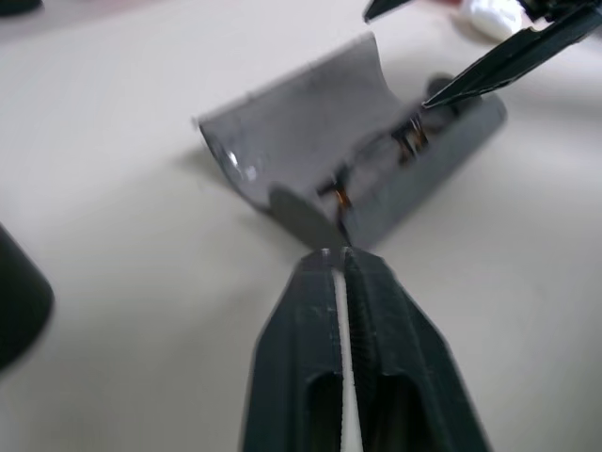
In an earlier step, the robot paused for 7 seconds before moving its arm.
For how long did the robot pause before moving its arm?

7 seconds

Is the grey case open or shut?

Open

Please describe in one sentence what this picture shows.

A dark gripper points toward a grey, curved case on a pale surface, while a second dark gripper reaches in from the upper right.

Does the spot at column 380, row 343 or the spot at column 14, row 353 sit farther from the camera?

the spot at column 14, row 353

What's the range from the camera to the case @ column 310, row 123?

241 mm

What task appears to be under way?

Handling a case or its contents

